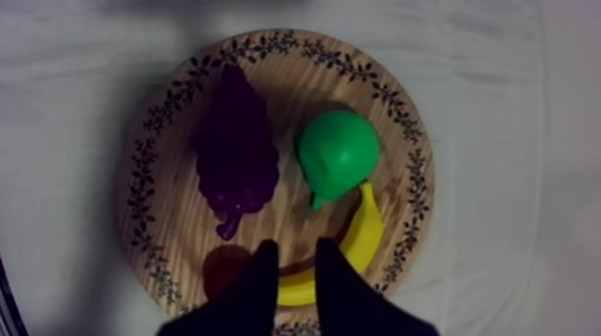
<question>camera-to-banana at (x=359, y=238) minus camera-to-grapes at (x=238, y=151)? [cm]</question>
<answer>6.3 centimetres</answer>
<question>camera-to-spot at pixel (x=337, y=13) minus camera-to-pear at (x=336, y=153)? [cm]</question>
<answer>4.0 centimetres</answer>
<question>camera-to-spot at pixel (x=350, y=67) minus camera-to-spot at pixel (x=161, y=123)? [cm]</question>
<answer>4.4 centimetres</answer>
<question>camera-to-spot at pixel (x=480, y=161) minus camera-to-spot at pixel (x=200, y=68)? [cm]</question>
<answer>10.9 centimetres</answer>
